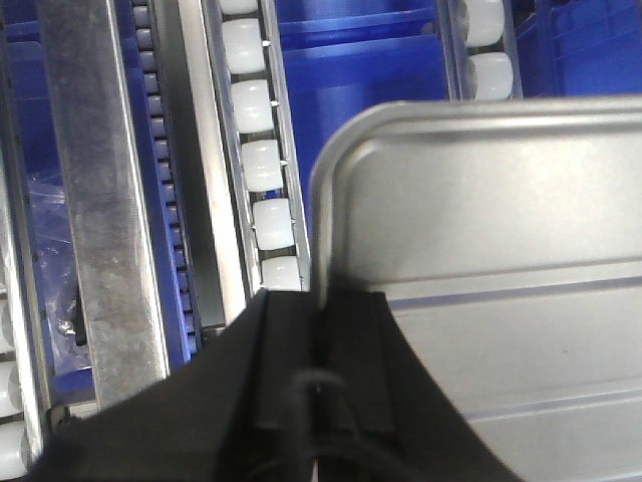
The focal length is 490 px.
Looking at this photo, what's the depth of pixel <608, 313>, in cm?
Depth: 13.7 centimeters.

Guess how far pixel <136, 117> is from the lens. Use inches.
Maybe 10.4 inches.

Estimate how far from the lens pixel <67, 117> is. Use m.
I'd say 0.256 meters.

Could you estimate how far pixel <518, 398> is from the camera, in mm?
Close to 141 millimeters.

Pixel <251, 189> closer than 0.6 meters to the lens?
yes

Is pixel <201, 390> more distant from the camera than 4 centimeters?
yes

